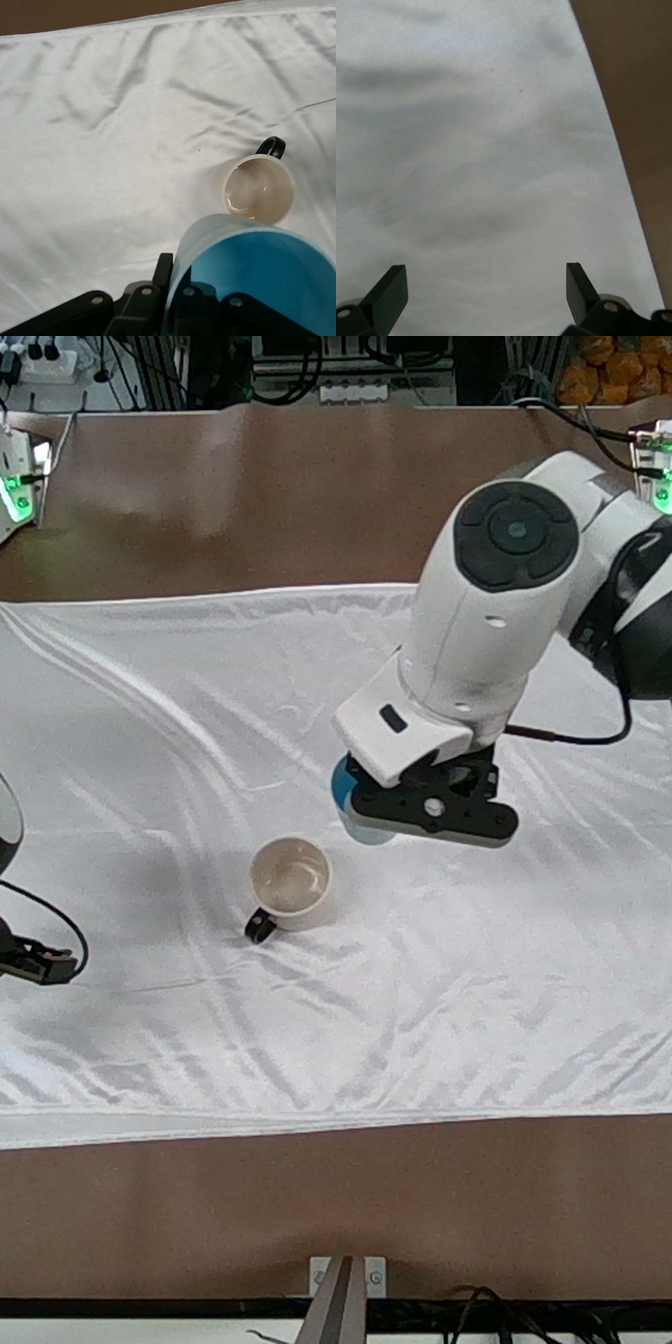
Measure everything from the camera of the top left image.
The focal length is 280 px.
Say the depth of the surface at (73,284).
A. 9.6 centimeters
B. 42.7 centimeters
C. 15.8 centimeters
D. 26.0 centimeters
B. 42.7 centimeters
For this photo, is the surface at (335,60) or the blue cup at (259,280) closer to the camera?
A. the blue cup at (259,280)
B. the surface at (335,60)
A. the blue cup at (259,280)
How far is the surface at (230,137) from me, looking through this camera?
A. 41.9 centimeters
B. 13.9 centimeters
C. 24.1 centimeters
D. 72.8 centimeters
A. 41.9 centimeters
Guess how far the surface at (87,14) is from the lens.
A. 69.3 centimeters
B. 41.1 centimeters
B. 41.1 centimeters
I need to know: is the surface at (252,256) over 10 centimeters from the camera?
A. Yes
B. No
A. Yes
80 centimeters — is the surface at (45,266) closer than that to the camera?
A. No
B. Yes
B. Yes
